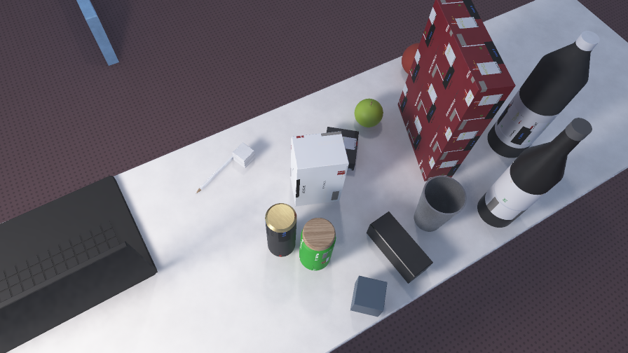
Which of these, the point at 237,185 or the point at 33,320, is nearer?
the point at 33,320

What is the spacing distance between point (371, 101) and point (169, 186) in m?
0.46

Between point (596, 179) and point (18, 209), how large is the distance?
6.106ft

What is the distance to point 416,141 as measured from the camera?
942 mm

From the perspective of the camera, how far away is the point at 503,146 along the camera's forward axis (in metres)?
0.95

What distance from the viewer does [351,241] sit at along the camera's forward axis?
33.70 inches

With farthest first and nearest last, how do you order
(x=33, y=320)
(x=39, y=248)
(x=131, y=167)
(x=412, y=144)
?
(x=131, y=167), (x=412, y=144), (x=39, y=248), (x=33, y=320)

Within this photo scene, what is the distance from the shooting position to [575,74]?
0.75 m

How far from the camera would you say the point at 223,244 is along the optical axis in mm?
839

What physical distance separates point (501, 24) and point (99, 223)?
1.09 metres

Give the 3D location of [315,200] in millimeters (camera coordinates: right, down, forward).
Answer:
(4, 48, 876)

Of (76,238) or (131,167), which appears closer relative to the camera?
(76,238)

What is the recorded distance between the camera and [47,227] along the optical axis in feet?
2.69

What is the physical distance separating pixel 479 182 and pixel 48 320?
33.06 inches

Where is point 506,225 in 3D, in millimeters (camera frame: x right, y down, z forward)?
(389, 100, 887)

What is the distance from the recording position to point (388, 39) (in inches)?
86.14

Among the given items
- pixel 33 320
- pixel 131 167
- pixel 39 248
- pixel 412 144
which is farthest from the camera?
pixel 131 167

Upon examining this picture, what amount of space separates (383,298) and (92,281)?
1.520 feet

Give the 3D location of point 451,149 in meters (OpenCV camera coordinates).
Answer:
(0.258, -0.051, 0.826)

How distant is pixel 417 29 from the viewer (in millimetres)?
2233

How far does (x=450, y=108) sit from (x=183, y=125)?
136.2 cm

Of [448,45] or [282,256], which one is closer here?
[448,45]

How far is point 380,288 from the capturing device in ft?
2.50
